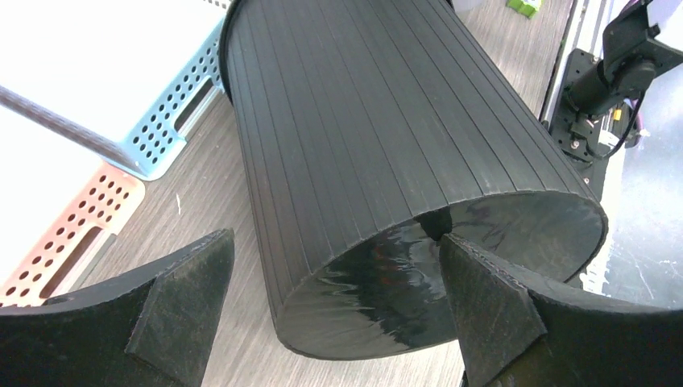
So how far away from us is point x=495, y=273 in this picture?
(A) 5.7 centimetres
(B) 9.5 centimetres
(B)
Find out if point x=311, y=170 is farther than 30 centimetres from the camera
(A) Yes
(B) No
(B)
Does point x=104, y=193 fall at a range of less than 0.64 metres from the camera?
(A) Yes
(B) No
(A)
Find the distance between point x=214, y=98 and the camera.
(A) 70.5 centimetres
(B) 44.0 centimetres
(B)
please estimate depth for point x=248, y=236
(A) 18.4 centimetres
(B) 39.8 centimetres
(B)
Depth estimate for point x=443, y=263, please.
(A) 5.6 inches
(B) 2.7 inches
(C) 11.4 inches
(A)
